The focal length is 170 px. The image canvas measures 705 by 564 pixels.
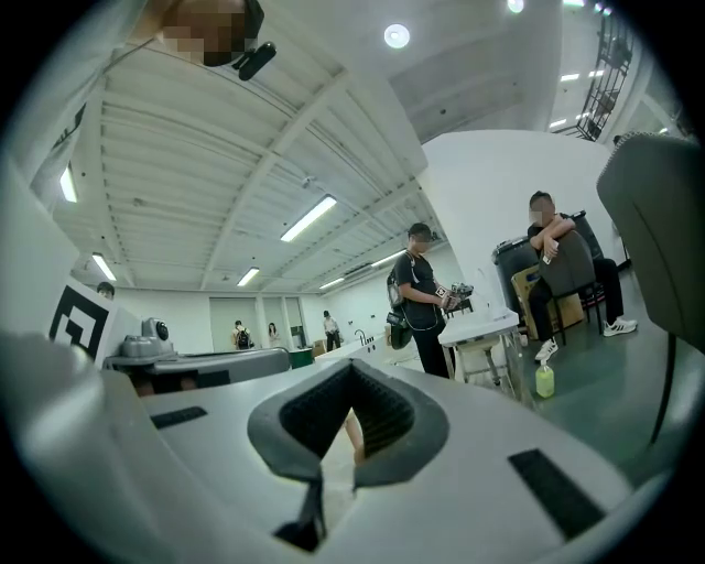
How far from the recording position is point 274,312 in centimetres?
492.8

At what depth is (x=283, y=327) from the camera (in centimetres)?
489.8

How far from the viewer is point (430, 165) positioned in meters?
1.933

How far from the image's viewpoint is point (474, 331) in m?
0.789

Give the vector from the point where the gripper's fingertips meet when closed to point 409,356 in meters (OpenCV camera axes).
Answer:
(1.235, 1.550, 3.110)

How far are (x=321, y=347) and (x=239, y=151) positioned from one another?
16.792 feet

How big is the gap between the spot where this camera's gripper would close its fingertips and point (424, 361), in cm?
143.3

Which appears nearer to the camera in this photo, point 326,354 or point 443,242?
point 326,354

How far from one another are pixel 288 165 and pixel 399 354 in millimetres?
4065

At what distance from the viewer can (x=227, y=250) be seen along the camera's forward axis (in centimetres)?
287.8

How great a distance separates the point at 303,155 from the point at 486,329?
230.4 cm

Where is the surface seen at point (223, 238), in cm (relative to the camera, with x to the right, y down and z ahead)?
(-202.6, -66.2, 223.0)

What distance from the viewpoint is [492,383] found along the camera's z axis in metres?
1.190

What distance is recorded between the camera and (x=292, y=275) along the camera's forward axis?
4679 millimetres

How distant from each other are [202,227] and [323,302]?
13.227ft

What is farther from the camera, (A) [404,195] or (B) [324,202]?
(A) [404,195]

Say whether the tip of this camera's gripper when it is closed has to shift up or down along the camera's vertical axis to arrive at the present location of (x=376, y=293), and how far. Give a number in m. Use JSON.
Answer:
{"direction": "down", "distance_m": 0.344}

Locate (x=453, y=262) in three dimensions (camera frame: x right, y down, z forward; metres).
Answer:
(2.941, -0.500, 4.329)

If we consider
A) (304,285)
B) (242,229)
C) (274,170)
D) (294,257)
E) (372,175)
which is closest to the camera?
(274,170)

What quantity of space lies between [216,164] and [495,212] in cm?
338.1

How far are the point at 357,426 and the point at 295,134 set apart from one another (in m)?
2.077

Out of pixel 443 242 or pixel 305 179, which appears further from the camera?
pixel 443 242

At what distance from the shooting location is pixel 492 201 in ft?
5.598

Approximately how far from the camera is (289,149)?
1483 millimetres

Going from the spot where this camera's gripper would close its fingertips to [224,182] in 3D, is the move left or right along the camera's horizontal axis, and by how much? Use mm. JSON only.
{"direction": "left", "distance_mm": 1516}

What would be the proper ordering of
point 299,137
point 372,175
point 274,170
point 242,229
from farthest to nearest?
point 242,229
point 372,175
point 274,170
point 299,137

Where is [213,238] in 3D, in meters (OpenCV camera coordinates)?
(-2.413, -0.732, 2.395)
